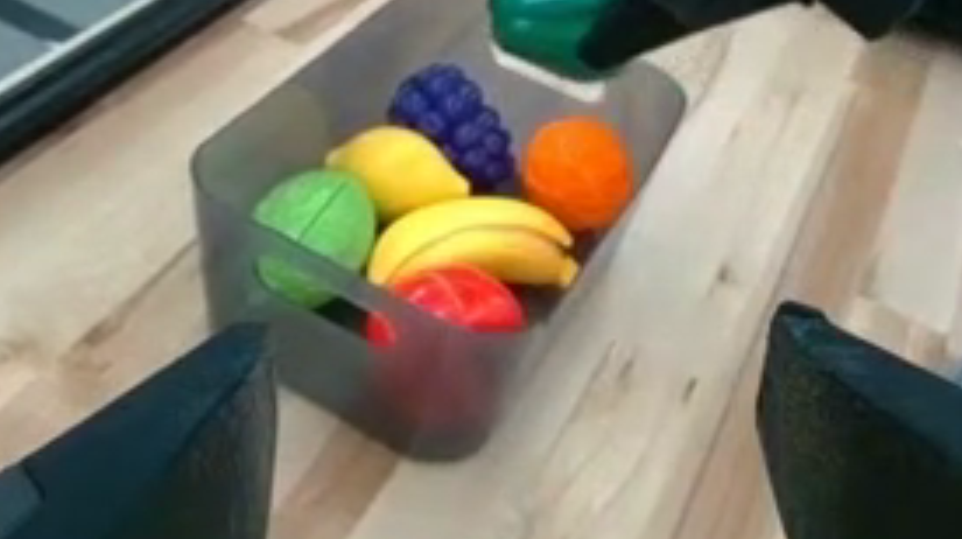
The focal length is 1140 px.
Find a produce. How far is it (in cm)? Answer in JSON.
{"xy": [390, 155], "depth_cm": 49.2}
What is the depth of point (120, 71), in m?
0.57
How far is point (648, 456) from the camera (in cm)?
44.0
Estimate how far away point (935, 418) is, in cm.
8.0
